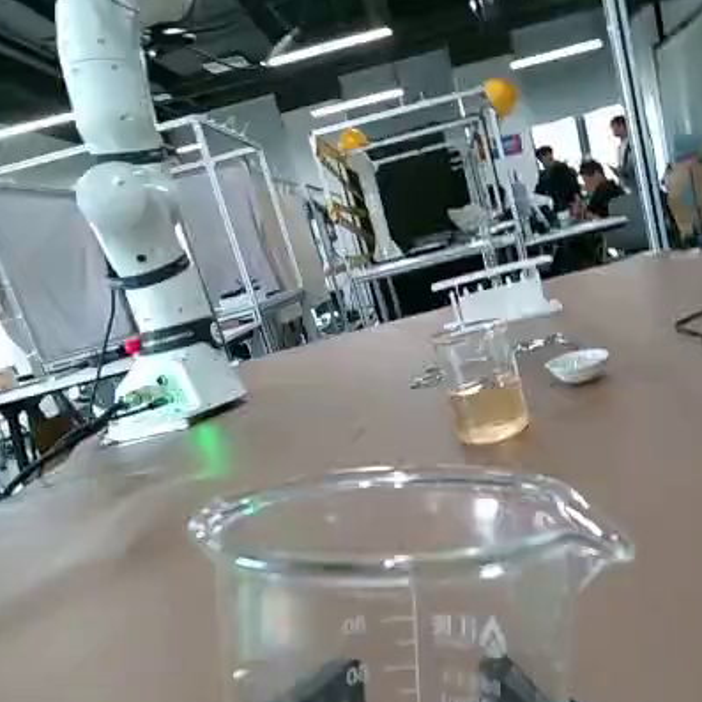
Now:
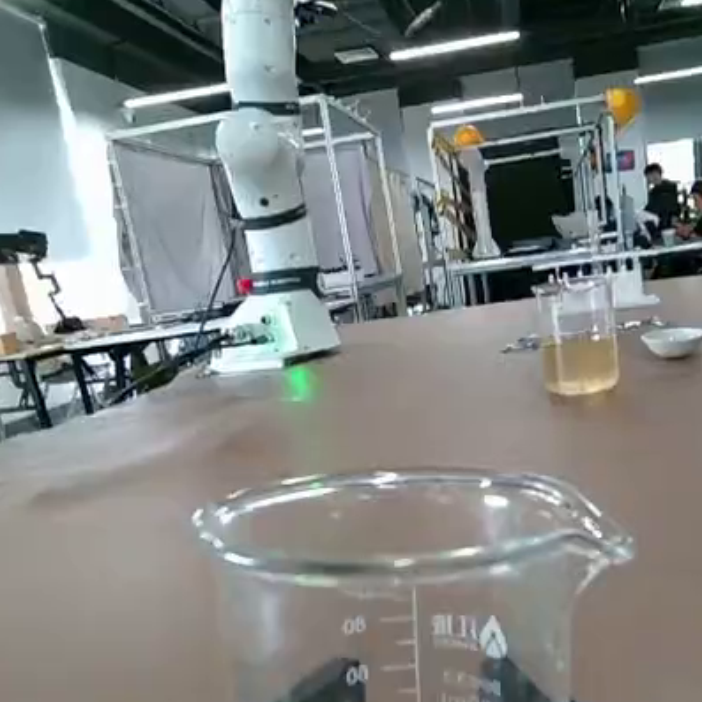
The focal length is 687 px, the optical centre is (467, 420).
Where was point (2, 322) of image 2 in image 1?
out of view
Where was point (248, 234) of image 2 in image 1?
[129, 293]
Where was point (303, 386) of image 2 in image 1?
[213, 449]
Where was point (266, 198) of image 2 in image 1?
[142, 254]
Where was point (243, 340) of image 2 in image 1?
[140, 406]
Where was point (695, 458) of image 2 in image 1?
[610, 518]
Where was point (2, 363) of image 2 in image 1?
out of view
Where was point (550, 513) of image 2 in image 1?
moved
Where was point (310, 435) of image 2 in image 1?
hidden
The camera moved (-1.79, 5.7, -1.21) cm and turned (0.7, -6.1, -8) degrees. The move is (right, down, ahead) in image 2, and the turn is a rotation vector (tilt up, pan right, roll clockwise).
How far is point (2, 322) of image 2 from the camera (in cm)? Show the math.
In image 1: out of view, so can't triangulate
Depth ~ 304.2 cm
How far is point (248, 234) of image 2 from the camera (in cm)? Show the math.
In image 1: (129, 293)
Lens distortion: small
Corrected for the turn = (129, 293) rotated by (-0.7, 6.1, 8) degrees = (235, 268)
Disparity in y = 268 - 234 = 34 px
Pixels from centre = 268 - 420 = -152 px
Depth = (focal length * move down - pixels from centre * move ahead) / disparity = (687 * 5.7 - (-152) * (-1.21)) / 34 = (3915.9 - 183.92) / 34 = 3731.98 / 34 = 109.8 cm
